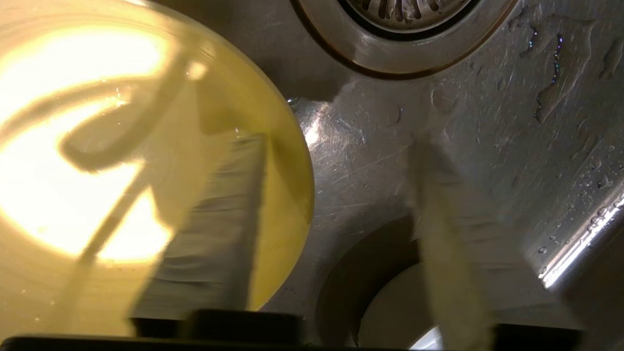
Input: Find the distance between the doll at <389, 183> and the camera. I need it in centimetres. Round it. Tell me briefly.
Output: There isn't a doll in this view.
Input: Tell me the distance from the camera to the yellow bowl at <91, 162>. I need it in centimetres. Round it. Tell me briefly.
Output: About 14 cm.
